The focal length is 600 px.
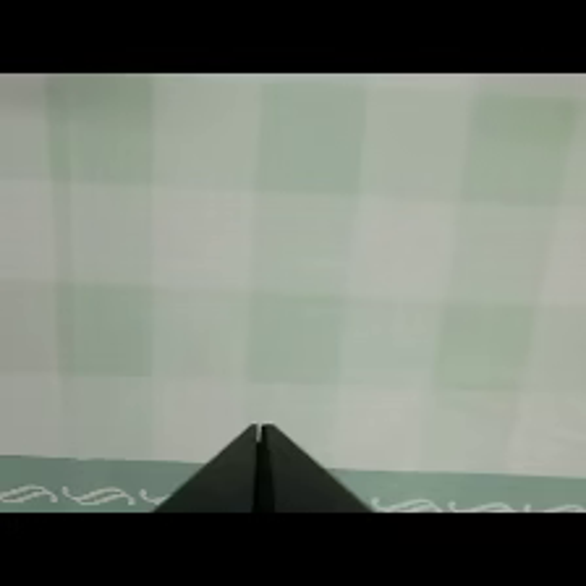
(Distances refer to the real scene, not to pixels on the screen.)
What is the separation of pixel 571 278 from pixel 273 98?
0.15 meters

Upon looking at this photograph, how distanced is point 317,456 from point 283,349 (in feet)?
0.18

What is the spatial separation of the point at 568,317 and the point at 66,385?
0.739 ft

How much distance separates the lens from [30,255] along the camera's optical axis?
0.829 feet

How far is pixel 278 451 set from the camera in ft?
0.56

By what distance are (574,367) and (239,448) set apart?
0.18 meters

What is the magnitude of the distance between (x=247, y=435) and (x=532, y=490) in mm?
176

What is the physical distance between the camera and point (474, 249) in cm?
25.6

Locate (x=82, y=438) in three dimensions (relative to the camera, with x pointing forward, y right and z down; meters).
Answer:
(0.276, -0.079, 0.052)

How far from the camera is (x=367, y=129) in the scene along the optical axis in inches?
9.52

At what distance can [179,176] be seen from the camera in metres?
0.24

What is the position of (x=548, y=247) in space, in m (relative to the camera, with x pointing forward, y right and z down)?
(0.256, 0.125, -0.033)

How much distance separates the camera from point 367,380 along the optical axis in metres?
0.27

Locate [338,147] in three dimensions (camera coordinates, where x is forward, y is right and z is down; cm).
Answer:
(24.4, 3.4, -7.2)

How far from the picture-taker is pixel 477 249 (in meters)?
0.26

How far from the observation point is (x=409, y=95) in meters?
0.24

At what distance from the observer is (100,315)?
0.26 meters

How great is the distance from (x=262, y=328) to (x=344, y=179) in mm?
72
